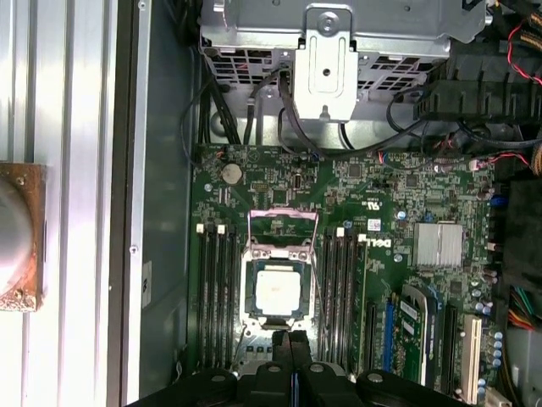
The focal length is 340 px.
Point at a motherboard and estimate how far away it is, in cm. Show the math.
Location: (358, 253)
Opposite edges: (188, 269), (495, 279)
Apparent size = √((495 - 188)² + (279 - 269)²) = 307 px
Physical size ≈ 30.9 cm
Distance from the camera = focal length · physical size / apparent size = 340 · 30.9 / 307 = 34.2 cm
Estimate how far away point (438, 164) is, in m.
0.34
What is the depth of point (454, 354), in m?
0.34
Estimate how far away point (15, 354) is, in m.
0.37
